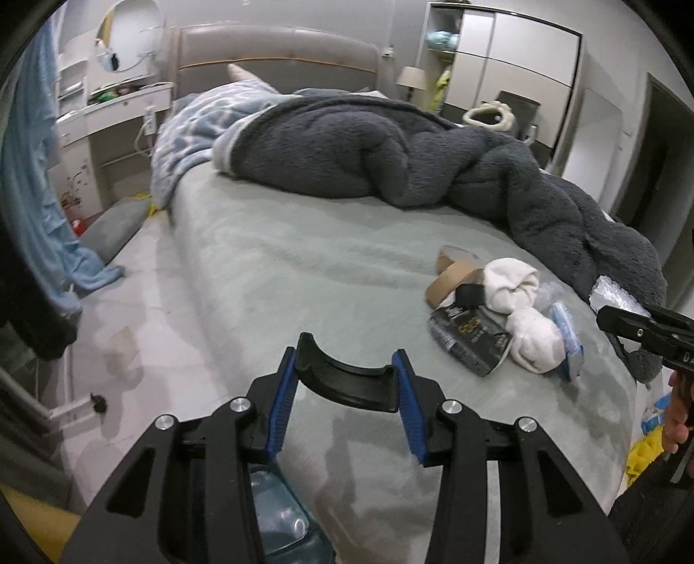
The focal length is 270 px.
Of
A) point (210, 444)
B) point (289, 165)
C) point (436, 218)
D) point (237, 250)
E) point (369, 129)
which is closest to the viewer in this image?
point (210, 444)

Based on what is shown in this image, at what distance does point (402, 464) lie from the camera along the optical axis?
144mm

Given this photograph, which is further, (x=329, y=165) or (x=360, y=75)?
(x=360, y=75)

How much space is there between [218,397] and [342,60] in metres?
2.04

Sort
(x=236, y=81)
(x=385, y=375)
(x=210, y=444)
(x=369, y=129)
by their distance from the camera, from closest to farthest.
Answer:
(x=210, y=444)
(x=385, y=375)
(x=369, y=129)
(x=236, y=81)

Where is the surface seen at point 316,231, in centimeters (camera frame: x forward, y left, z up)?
(31.7, 3.5, 6.8)

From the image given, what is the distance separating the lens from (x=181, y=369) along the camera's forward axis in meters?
0.58

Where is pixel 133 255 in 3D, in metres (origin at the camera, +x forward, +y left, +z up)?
(0.858, 0.891, 0.135)

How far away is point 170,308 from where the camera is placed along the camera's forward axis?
714 mm

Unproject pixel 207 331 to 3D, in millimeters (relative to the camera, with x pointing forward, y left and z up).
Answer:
(314, 181, -58)

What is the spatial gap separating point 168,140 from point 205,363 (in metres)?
0.62

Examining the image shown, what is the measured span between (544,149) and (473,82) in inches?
33.03

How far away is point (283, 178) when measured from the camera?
374 mm

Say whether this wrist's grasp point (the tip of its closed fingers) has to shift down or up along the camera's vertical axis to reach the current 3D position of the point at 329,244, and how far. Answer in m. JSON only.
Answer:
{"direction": "up", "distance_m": 0.083}

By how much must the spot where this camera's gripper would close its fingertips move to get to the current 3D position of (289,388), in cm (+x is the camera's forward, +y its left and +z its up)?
(-3.3, 2.1, -0.5)

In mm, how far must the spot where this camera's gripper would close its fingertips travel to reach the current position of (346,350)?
75

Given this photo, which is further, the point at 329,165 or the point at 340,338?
the point at 329,165

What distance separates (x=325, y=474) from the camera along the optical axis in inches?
6.03

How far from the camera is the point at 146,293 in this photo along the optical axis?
2.418 feet

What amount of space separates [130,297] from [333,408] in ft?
2.99

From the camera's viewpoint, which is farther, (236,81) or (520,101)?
(520,101)

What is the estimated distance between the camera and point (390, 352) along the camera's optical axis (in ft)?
0.67

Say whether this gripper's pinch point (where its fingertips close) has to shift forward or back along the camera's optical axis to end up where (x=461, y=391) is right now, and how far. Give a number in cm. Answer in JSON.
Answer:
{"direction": "forward", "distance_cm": 5.0}

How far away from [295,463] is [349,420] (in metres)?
0.06

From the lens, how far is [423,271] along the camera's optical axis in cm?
28.4

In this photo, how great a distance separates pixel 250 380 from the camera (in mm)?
217

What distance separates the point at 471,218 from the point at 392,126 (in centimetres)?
21.3
